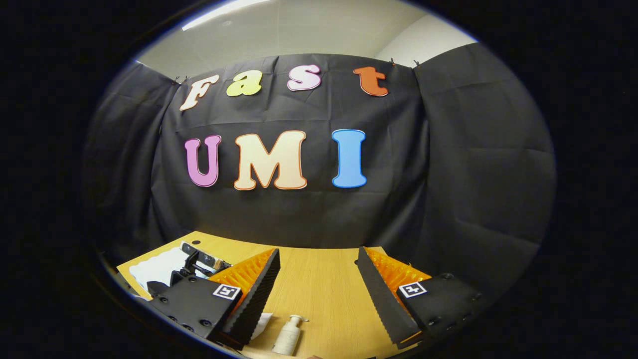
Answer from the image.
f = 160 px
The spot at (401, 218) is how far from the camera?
roughly 791 millimeters
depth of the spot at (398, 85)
roughly 732 millimeters
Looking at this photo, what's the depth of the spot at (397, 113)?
roughly 744 millimeters
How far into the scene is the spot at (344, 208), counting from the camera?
roughly 779 millimeters
